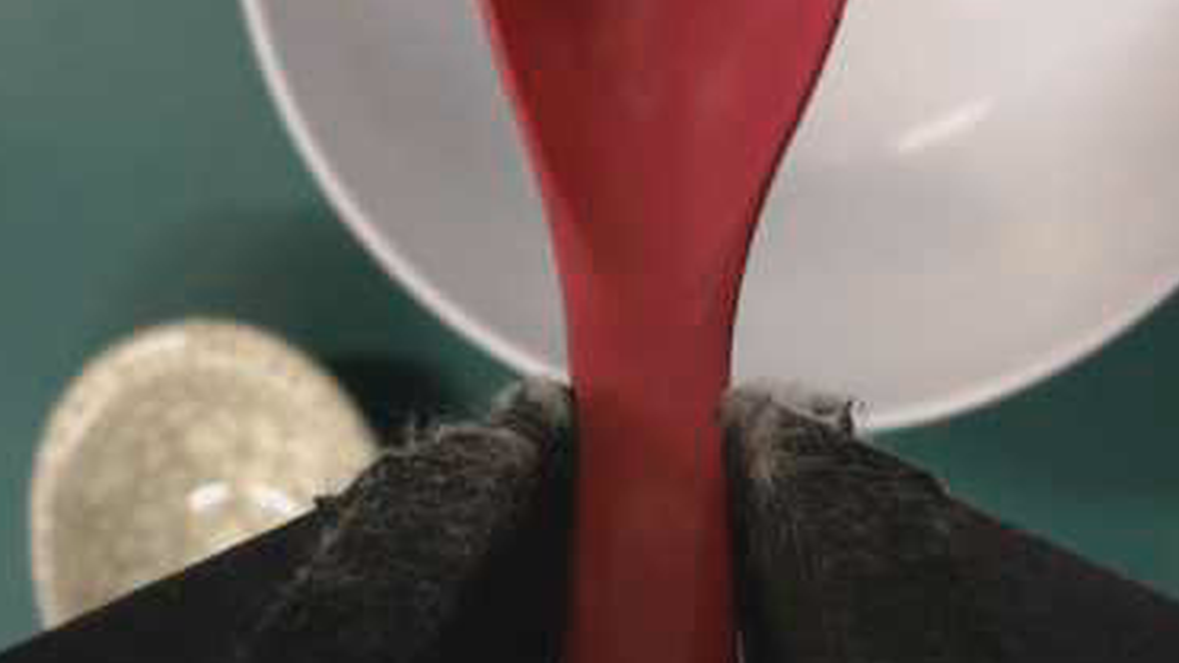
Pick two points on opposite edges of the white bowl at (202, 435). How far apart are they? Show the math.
True span ≈ 5.7 cm
Edges: (29, 510), (328, 374)
Span in pixels = √((328 − 29)² + (510 − 374)²) = 328 px
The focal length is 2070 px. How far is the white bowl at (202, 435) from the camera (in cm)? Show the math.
Distance = focal length × true span / span in pixels = 2070 × 5.7 / 328 = 36.0 cm
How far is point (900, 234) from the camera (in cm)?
32.0
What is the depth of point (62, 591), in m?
0.35
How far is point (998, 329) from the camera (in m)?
0.29
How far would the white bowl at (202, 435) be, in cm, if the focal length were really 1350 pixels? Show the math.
Distance = focal length × true span / span in pixels = 1350 × 5.7 / 328 = 23.5 cm
